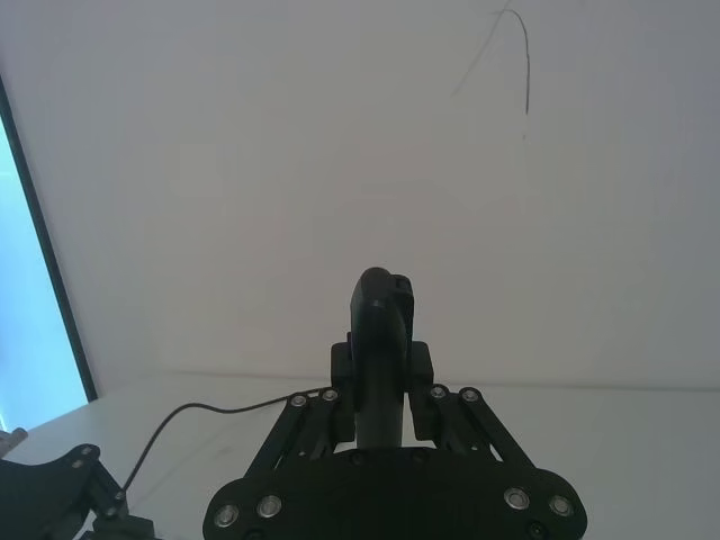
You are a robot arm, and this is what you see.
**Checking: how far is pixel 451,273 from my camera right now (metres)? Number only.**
0.595

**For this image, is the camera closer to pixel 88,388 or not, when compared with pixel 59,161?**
No.

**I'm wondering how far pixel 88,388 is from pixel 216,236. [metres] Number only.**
0.673

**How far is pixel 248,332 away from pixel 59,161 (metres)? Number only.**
0.518

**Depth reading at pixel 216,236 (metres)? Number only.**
0.740

